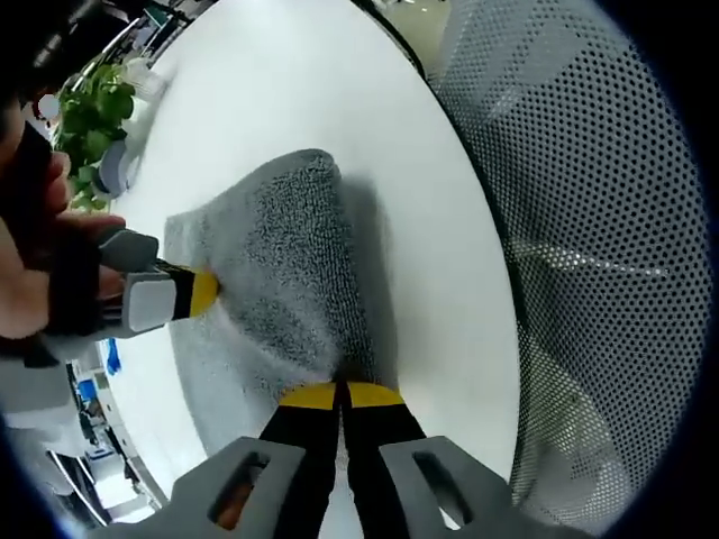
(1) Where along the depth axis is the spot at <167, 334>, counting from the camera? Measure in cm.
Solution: 19.6cm
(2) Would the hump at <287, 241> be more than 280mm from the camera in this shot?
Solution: No
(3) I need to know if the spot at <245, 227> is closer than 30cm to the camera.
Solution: Yes
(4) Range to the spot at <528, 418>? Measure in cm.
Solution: 8.5cm
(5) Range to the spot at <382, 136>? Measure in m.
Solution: 0.118m
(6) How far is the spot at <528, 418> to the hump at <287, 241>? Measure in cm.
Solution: 16.9cm
